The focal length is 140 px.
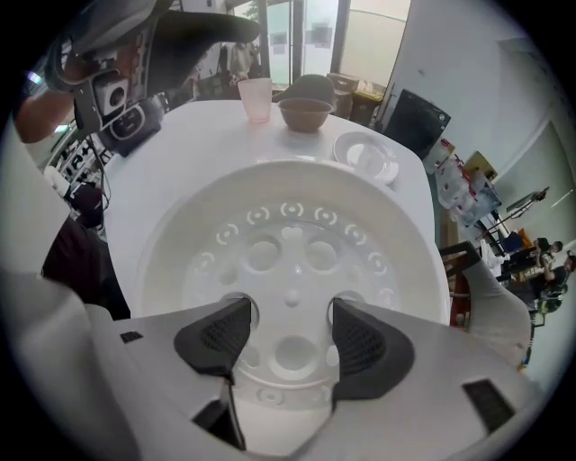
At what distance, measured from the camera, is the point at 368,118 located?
190.7 centimetres

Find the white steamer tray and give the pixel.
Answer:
(293, 211)

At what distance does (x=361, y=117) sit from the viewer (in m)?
1.96

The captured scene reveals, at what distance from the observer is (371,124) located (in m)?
2.03

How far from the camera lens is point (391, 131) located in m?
1.44
